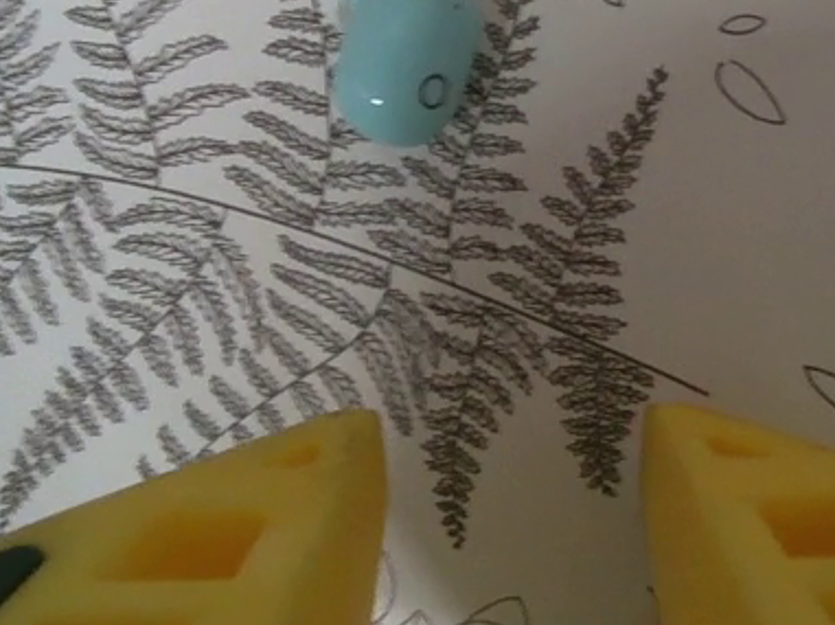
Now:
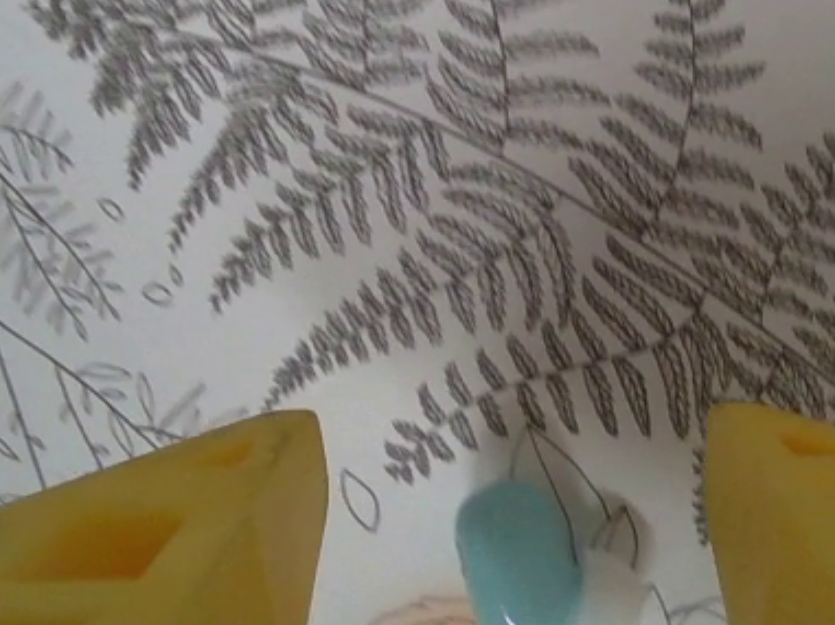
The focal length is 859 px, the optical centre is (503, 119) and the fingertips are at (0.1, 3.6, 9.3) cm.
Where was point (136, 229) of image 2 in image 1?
out of view
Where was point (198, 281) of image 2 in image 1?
out of view
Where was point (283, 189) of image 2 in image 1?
out of view
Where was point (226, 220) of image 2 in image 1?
out of view
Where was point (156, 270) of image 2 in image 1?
out of view
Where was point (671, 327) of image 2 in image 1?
[366, 315]
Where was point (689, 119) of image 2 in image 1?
[328, 84]
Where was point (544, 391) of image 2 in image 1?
[258, 426]
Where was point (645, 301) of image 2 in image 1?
[333, 295]
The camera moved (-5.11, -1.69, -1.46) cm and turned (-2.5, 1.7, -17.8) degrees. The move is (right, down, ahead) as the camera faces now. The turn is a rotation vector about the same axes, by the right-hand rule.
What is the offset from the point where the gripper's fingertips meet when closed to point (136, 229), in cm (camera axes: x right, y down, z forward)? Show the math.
Same point in image 1: out of view, so can't triangulate
Depth ≈ 14.2 cm
Right of the camera = (x - centre x) × depth / focal length = (136 - 503) × 14.2 / 859 = -6.1 cm
Down from the camera = (y - centre y) × depth / focal length = (229 - 119) × 14.2 / 859 = 1.8 cm
From the fingertips = (right, down, depth) - fingertips = (-6.1, 1.8, 14.2) - (0.1, 3.6, 9.3) = (-6.2, -1.8, 4.9) cm
Between the fingers? no
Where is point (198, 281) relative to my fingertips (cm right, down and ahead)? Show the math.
Same point in image 1: out of view, so can't triangulate
Depth ≈ 13.9 cm
Right of the camera = (x - centre x) × depth / focal length = (198 - 503) × 13.9 / 859 = -4.9 cm
Down from the camera = (y - centre y) × depth / focal length = (281 - 119) × 13.9 / 859 = 2.6 cm
From the fingertips = (right, down, depth) - fingertips = (-4.9, 2.6, 13.9) - (0.1, 3.6, 9.3) = (-5.0, -1.0, 4.6) cm
Between the fingers? no
